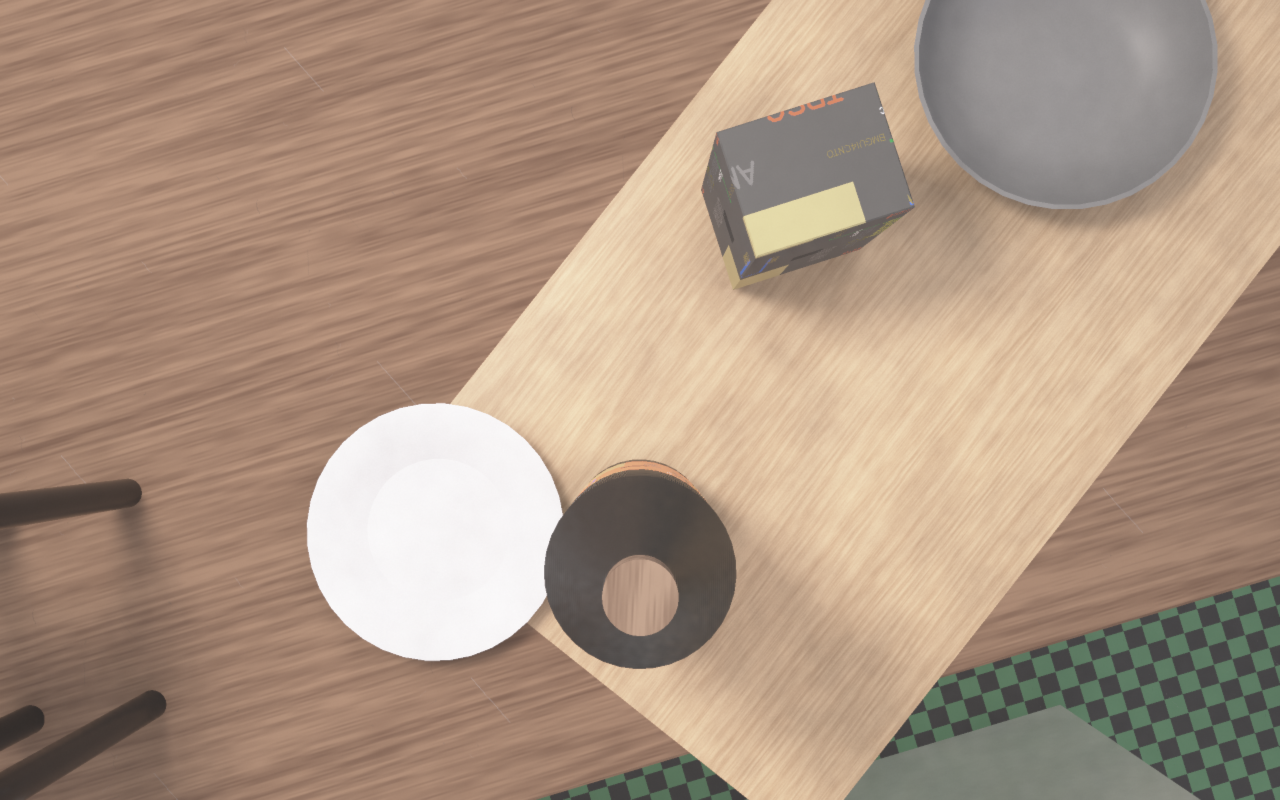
The plate @ (433, 531) lies at roughly 0.784m from the camera.
Between the bowl @ (1066, 92) and the bottle @ (640, 567), the one closer to the camera is the bottle.
In the depth comparison of the box @ (804, 185) and point (670, 465), the closer one is the box @ (804, 185).
The depth of point (580, 538) is 0.533m.
